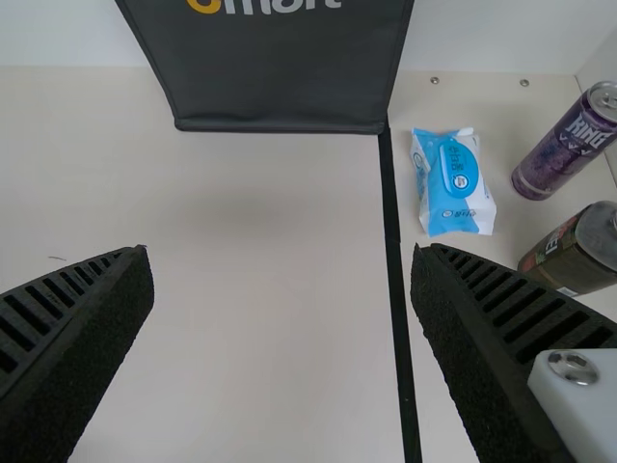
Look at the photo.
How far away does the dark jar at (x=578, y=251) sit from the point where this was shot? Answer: 34.3 cm
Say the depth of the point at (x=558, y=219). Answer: 49.0 cm
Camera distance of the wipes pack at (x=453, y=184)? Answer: 44.2 cm
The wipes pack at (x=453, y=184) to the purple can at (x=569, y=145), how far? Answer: 12.5 cm
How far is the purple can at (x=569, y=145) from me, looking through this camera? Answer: 40.6 cm
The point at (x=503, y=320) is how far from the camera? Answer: 8.0 cm
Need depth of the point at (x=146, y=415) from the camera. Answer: 38.8 cm
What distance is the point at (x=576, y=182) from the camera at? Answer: 51.4 cm
